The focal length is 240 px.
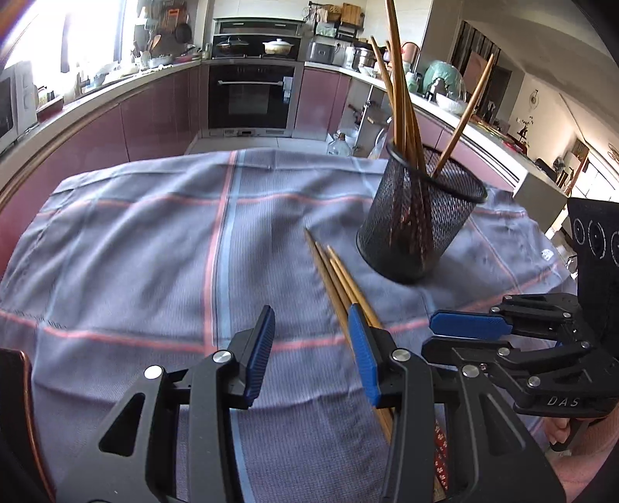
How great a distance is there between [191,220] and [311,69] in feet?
6.99

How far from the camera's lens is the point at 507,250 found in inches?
10.41

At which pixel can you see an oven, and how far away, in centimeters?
(252,97), 176.9 centimeters

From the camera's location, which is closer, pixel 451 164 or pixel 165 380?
pixel 165 380

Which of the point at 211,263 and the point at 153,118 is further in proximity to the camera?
the point at 153,118

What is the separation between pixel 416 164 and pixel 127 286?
0.25 m

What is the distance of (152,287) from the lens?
0.468 ft

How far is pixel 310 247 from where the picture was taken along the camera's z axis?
20.0cm

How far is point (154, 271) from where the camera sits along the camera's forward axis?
0.498 feet

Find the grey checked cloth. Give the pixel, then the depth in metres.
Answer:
(135, 248), 0.161 metres

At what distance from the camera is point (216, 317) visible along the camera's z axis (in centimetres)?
14.1

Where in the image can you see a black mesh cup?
(420,226)

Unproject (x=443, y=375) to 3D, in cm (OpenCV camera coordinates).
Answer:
(4.8, 4.6, 6.8)

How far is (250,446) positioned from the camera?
9.3cm

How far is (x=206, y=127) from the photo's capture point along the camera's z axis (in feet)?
6.11

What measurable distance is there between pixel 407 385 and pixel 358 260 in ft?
0.47

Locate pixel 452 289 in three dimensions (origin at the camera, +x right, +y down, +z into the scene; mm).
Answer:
(134, 37, 195)

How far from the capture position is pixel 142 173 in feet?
0.73

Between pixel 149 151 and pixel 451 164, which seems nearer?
pixel 451 164
